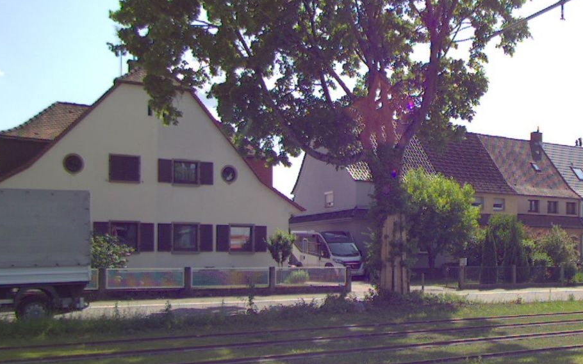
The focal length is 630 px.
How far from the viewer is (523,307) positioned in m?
15.8

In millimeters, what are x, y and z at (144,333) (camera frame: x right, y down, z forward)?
(-2599, 2633, 11578)

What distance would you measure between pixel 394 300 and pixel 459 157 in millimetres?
29594

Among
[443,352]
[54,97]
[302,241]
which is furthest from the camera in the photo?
[302,241]

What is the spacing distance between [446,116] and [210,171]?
1191cm

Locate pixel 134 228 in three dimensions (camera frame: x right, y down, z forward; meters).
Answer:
(-6.67, 1.98, 28.41)

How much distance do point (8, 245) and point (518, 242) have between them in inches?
912

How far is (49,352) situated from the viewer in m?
9.63

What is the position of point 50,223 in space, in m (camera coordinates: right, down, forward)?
(-4.97, 0.88, 13.98)

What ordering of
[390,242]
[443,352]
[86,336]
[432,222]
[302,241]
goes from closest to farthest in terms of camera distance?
[443,352] → [86,336] → [390,242] → [432,222] → [302,241]

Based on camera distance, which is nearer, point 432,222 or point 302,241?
point 432,222

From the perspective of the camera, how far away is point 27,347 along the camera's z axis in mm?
10411

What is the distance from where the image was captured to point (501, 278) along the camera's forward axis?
94.7 feet

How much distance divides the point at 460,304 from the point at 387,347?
7163 mm

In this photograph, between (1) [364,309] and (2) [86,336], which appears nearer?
(2) [86,336]

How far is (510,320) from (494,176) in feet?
105

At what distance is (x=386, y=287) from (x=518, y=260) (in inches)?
580

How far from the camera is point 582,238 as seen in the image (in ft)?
147

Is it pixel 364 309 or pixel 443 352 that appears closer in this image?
pixel 443 352

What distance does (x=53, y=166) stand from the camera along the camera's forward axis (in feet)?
89.7

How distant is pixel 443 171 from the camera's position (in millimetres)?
41825

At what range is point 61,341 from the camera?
10.9 meters

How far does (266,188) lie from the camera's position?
30.9 metres
